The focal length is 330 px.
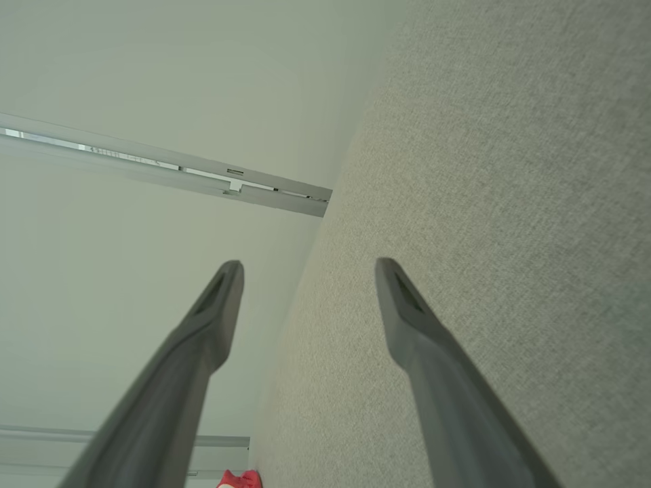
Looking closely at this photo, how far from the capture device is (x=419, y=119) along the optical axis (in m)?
0.265

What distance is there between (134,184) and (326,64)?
47.3 cm

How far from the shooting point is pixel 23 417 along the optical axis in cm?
96.5

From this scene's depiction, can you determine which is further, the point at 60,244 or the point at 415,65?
the point at 60,244

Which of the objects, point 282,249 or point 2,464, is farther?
point 2,464

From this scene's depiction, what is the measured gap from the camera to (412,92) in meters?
0.283

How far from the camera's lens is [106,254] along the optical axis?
2.479 ft

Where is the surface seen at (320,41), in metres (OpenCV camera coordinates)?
(-0.009, -0.384, 0.628)

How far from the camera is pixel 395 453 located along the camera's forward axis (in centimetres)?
22.2

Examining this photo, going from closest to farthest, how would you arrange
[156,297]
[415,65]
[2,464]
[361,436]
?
[361,436] → [415,65] → [156,297] → [2,464]

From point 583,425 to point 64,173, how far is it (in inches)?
33.54

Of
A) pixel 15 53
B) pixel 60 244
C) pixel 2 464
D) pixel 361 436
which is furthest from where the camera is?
pixel 2 464

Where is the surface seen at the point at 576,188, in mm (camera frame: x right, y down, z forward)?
(104, -23, 145)

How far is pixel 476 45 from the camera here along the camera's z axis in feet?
0.715

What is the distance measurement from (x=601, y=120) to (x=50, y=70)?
78.8 centimetres

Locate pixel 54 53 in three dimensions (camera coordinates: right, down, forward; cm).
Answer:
(-48.5, -34.3, 54.4)

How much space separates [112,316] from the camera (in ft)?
2.772

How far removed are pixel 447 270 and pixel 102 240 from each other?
796mm

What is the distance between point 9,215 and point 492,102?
0.913 metres

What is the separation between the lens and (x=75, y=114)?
60.2 centimetres

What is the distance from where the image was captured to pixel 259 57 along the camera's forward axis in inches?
24.43

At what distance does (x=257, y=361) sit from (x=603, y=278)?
1.026 metres

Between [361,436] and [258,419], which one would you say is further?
[258,419]
